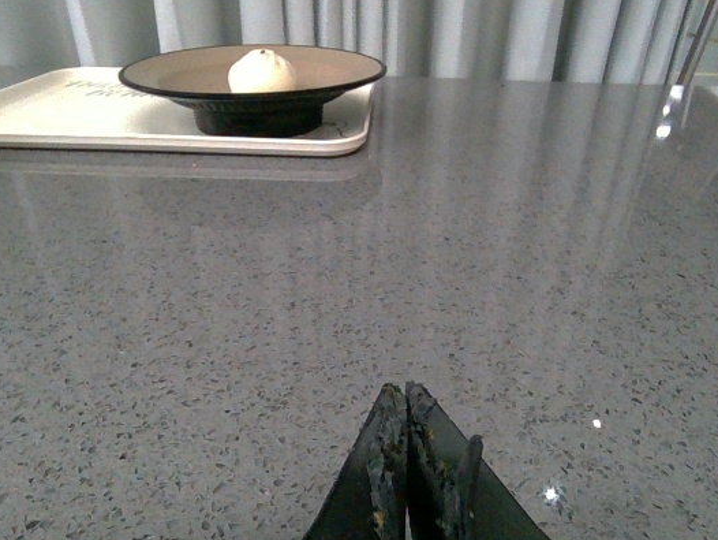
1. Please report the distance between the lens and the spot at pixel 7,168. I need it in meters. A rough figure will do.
It's roughly 0.40 meters from the lens.
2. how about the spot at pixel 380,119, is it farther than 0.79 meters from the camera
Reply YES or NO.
NO
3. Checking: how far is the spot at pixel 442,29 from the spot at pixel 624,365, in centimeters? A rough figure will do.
They're about 58 centimeters apart.
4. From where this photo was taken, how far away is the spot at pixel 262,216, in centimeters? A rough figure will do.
33 centimeters, roughly.
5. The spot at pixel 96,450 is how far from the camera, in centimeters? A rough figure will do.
The camera is 17 centimeters from the spot at pixel 96,450.
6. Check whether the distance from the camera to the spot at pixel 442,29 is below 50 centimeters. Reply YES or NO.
NO
